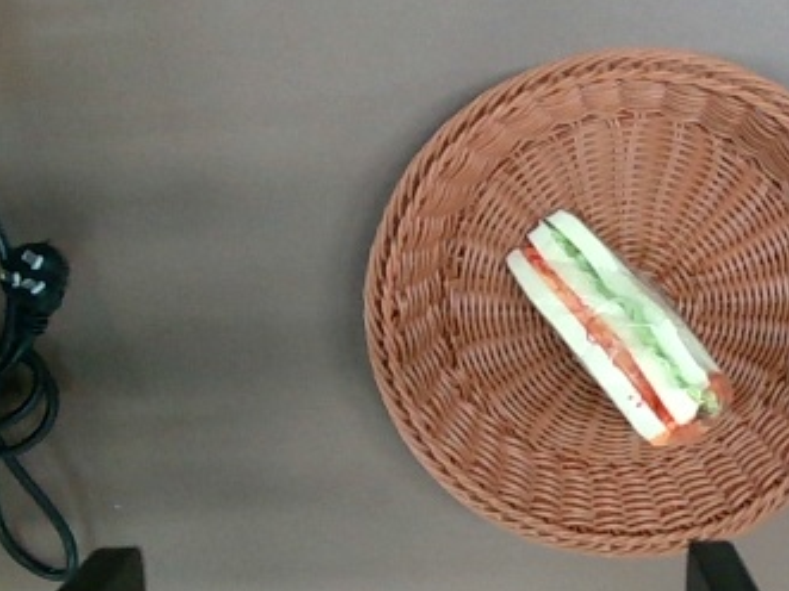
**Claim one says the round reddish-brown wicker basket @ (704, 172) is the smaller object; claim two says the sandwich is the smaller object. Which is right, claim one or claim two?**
claim two

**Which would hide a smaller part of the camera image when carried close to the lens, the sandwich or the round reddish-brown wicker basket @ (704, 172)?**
the sandwich

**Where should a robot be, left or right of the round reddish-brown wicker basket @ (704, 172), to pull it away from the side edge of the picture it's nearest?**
left

